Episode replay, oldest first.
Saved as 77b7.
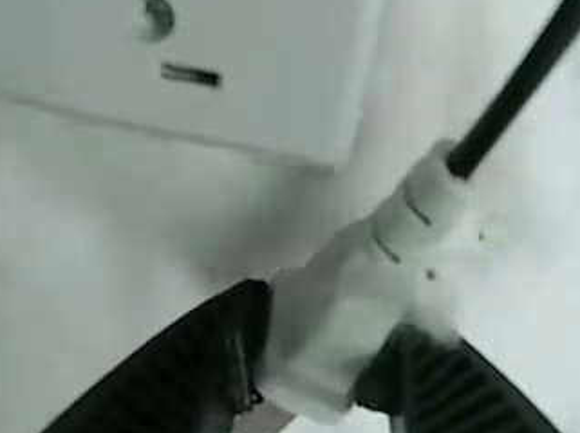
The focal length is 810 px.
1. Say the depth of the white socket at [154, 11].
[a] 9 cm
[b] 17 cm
a
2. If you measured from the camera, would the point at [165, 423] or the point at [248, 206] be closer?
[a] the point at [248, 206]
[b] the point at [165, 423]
b
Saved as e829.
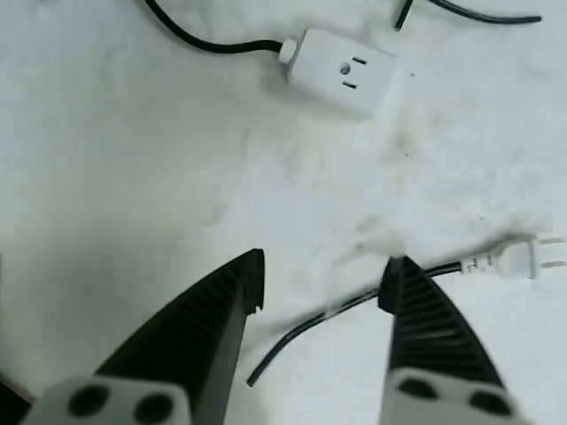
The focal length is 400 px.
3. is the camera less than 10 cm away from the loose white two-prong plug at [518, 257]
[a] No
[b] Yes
a
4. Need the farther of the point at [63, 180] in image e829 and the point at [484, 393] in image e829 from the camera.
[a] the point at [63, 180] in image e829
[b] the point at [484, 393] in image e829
a
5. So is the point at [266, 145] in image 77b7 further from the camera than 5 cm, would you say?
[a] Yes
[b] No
a
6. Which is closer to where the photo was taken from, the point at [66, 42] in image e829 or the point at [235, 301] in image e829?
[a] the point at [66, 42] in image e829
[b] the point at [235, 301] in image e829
b
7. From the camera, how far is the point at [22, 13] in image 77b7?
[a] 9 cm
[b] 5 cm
a
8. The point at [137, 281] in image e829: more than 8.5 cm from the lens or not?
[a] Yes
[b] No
a
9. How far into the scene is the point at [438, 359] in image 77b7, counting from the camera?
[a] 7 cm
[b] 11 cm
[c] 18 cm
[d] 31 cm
b
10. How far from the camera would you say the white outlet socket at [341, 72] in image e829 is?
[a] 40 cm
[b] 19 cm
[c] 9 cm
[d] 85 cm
b
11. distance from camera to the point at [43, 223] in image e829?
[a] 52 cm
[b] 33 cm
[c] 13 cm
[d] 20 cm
d
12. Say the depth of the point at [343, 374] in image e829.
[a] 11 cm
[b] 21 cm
b
